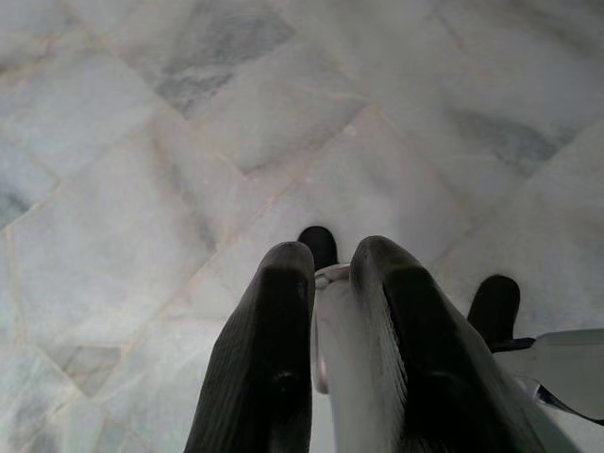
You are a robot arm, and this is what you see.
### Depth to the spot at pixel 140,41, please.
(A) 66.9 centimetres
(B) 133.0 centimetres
(A) 66.9 centimetres

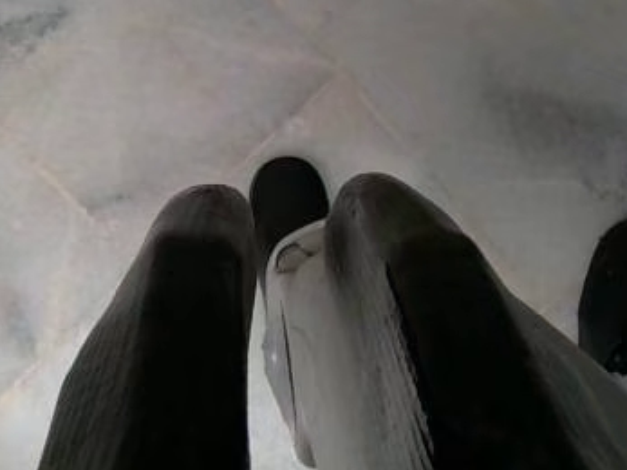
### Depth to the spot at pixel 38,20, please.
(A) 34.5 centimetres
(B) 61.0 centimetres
(B) 61.0 centimetres

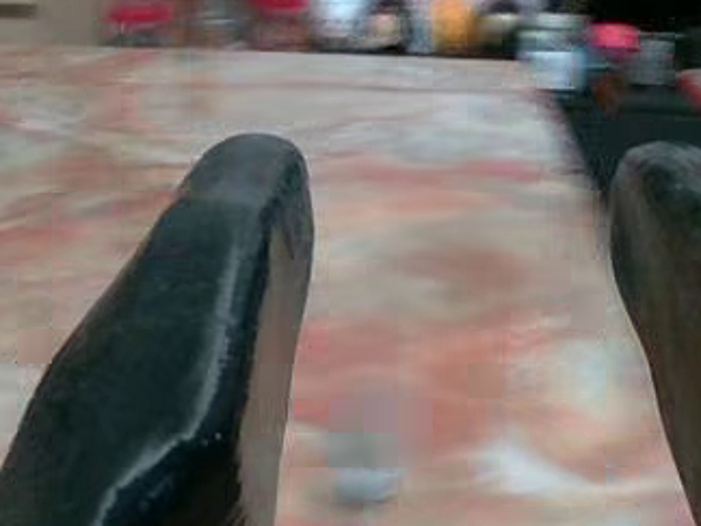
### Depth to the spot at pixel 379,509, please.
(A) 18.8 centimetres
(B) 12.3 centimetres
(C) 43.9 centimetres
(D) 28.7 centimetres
(D) 28.7 centimetres

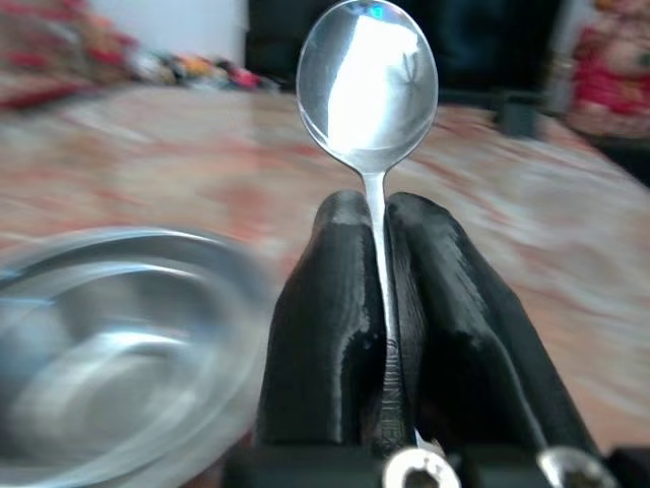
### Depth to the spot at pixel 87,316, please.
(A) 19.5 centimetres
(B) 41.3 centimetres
(A) 19.5 centimetres

